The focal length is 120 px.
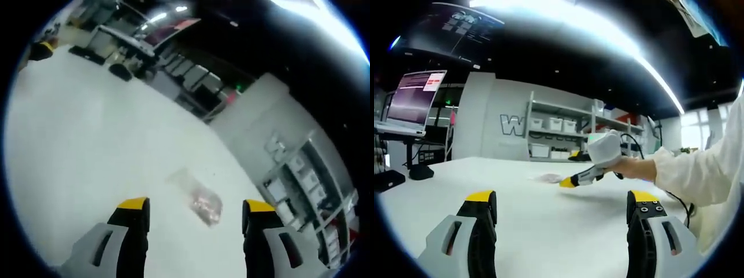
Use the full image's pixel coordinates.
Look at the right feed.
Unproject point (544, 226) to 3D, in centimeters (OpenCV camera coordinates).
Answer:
(-2.6, 13.7, 15.4)

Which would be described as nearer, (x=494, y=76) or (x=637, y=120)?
(x=494, y=76)

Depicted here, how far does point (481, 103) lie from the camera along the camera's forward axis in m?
2.324

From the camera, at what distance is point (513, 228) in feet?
0.437

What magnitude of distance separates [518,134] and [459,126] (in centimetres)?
147.1

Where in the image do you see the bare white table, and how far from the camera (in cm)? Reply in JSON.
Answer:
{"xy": [547, 232], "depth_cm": 14.0}

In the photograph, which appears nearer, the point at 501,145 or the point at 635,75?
the point at 501,145

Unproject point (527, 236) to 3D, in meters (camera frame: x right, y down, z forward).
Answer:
(-0.045, 0.132, 0.121)

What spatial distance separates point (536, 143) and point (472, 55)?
2.764 m

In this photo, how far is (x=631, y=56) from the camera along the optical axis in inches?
75.34

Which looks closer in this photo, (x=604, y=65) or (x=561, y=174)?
(x=561, y=174)

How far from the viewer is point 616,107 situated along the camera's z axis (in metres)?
4.521

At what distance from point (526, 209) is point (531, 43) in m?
2.593

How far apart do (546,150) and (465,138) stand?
1929 mm

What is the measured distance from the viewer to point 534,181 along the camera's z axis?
0.441 metres

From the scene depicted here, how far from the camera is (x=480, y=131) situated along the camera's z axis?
2291 mm

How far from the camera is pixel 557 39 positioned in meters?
1.729

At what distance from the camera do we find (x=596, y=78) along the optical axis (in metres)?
2.922
